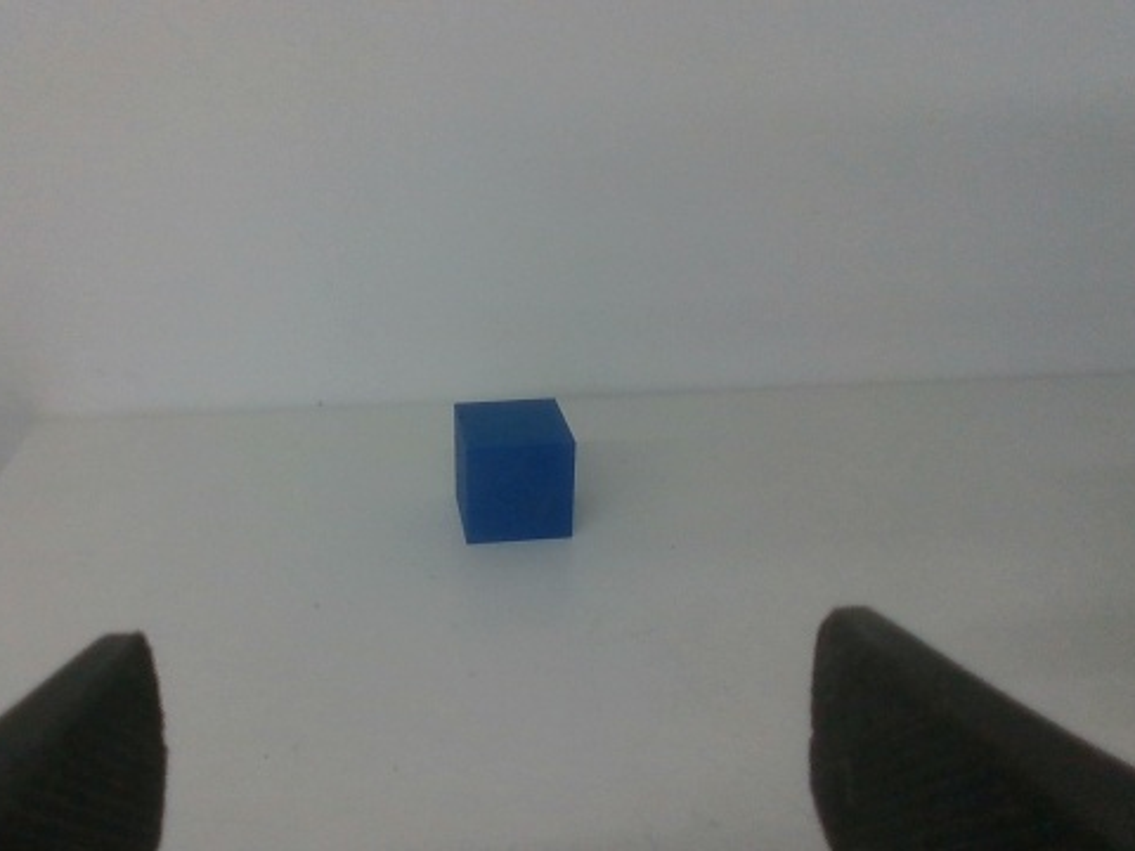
(1) how wide the blue cube is?
[1] 95 mm [2] 53 mm [3] 17 mm [4] 30 mm
Solution: 2
(2) From where this photo was taken, how far away is the blue cube?
[1] 850 mm [2] 481 mm
Solution: 2
